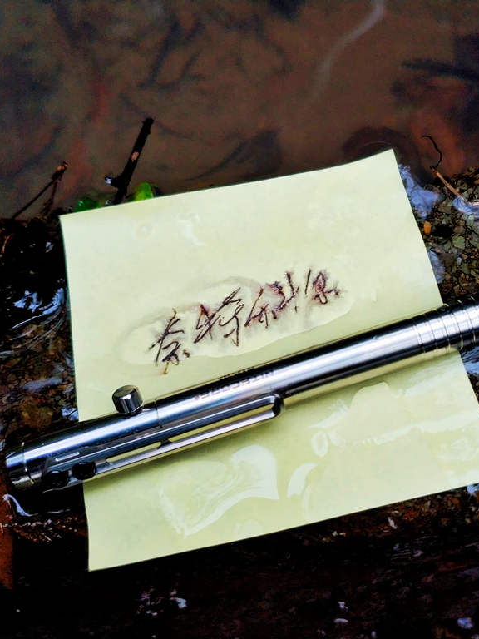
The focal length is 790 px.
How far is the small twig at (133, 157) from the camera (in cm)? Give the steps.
Edges: (146, 117), (113, 204)
Physical size ≈ 2.1 cm
Size in the image = √((146 - 113)² + (204 - 117)²) = 93 px
Distance from the camera = focal length × physical size / size in the image = 790 × 2.1 / 93 = 17.8 cm
